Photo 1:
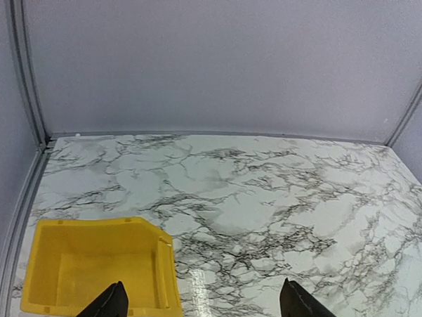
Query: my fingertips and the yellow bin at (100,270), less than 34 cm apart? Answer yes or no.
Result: yes
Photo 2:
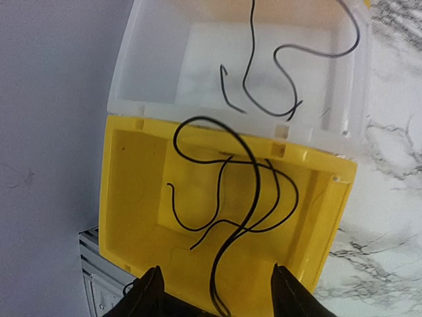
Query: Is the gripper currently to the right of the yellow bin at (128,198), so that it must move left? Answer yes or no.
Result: yes
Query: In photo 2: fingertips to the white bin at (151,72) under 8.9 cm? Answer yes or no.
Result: no
